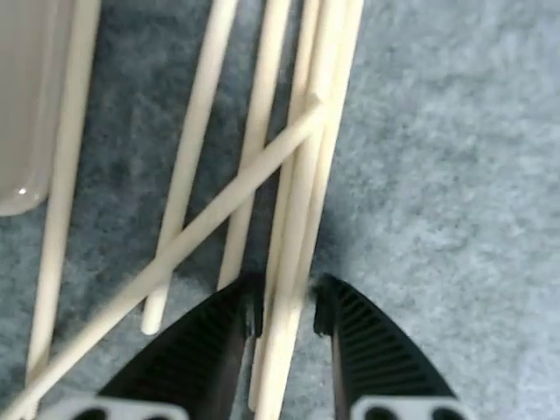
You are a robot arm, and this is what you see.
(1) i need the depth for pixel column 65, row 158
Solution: Approximately 11.5 centimeters
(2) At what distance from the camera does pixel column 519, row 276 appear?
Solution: Approximately 12.7 centimeters
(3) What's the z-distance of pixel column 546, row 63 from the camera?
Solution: Approximately 10.9 centimeters
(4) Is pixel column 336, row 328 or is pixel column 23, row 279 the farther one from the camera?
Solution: Pixel column 23, row 279
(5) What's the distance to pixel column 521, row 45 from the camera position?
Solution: Approximately 10.7 centimeters
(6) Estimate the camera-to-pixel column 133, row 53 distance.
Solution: Approximately 11.0 centimeters
